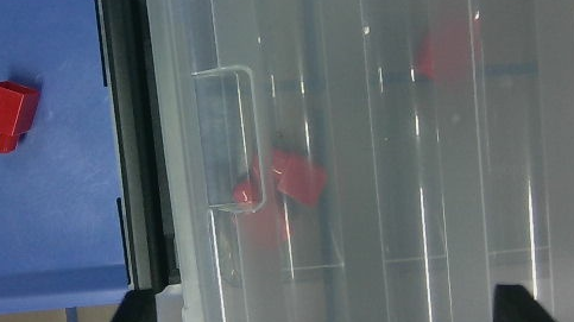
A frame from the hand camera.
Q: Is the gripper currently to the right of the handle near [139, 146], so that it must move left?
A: Yes
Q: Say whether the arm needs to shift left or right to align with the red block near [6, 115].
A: left
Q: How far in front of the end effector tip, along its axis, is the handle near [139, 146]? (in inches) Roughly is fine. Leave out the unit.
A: 6
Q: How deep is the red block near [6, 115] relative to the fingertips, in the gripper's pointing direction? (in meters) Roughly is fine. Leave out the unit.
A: 0.29
